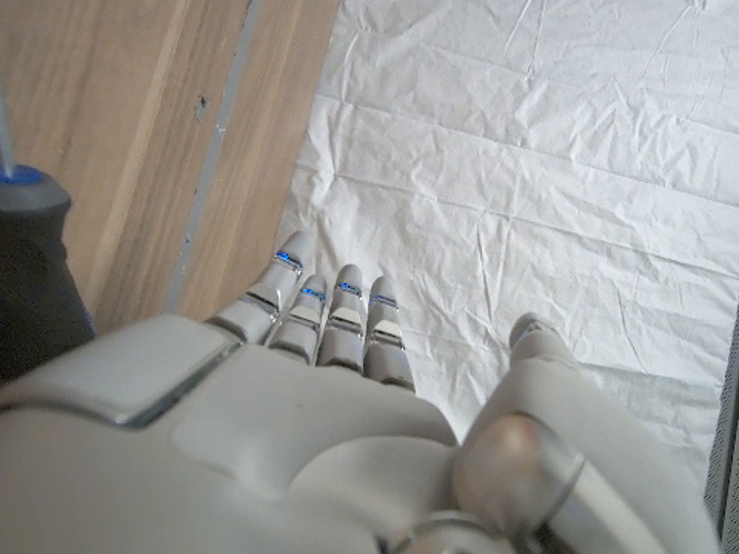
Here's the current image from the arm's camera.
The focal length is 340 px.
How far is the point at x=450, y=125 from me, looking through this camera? 56.2 cm
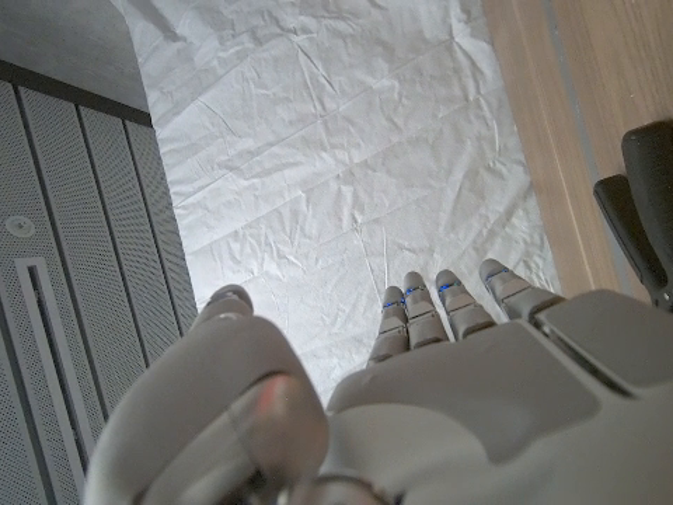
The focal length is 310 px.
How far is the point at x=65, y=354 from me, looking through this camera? 118.7 cm
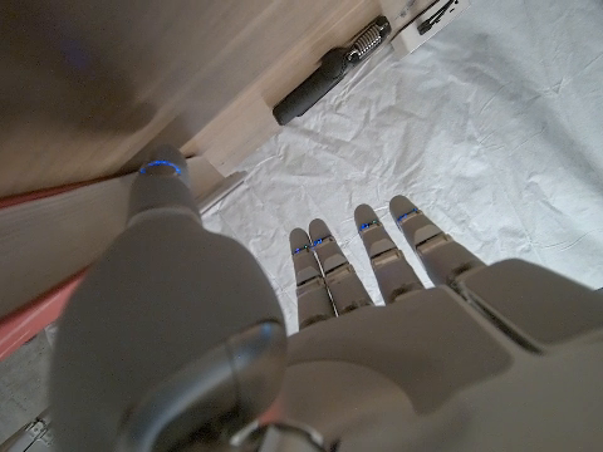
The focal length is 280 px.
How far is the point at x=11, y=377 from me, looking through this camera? 80.0 cm
